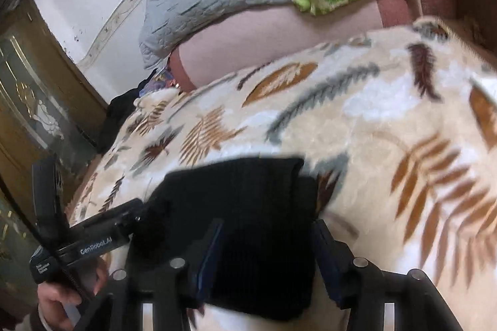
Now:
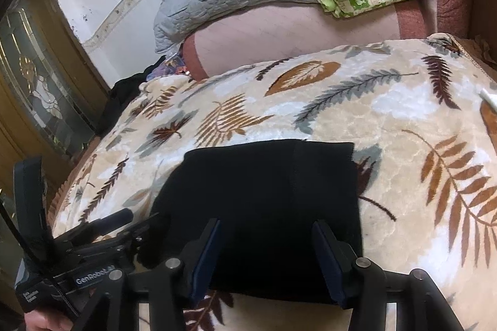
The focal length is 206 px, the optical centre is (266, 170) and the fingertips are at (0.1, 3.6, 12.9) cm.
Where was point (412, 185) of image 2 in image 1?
[380, 197]
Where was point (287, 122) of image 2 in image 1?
[258, 134]
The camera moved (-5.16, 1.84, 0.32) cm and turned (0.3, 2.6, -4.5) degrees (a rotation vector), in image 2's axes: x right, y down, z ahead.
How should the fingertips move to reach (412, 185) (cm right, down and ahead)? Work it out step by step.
In image 1: (380, 197)
Lens distortion: too large to triangulate
Depth ≈ 16.6 cm
Right of the camera ≈ 14.4 cm
Down from the camera ≈ 1.4 cm
Offset = (right, down, depth) − fingertips = (14.4, 1.4, 16.6) − (0.1, 3.6, 12.9) = (14.3, -2.2, 3.7) cm
Would closing now pinch that exact spot? no
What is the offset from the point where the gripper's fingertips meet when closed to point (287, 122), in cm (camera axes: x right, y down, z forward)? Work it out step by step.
In image 1: (258, 134)
Lens distortion: small
Without the rotation = (258, 134) rotated by (-0.3, -2.6, 4.5) degrees = (251, 134)
Disparity in x = 251 − 287 = -36 px
Pixels from centre = 251 − 266 = -15 px
Depth = (focal length × move right − pixels from centre × move ahead) ÷ disparity = (206 × (-5.16) − (-15) × 0.32) ÷ (-36) = (-1062.96 − (-4.8)) ÷ (-36) = -1058.16 ÷ (-36) = 29.4 cm
Right of the camera ≈ 3.1 cm
Down from the camera ≈ -7.0 cm
Offset = (right, down, depth) − fingertips = (3.1, -7.0, 29.4) − (0.1, 3.6, 12.9) = (3.0, -10.6, 16.5) cm
Would closing now pinch that exact spot? no
